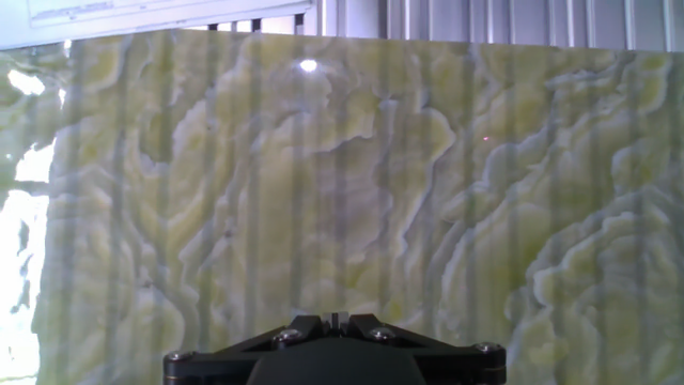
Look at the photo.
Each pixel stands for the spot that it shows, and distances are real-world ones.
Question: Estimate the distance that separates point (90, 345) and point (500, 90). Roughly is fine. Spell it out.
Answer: forty-four centimetres

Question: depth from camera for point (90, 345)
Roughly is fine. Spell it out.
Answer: forty-two centimetres

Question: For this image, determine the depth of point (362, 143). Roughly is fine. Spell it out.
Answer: forty-five centimetres

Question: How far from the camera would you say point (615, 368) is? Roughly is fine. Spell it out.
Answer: forty-four centimetres

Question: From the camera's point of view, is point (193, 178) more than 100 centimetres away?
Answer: no

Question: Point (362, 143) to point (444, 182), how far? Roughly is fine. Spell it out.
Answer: eight centimetres

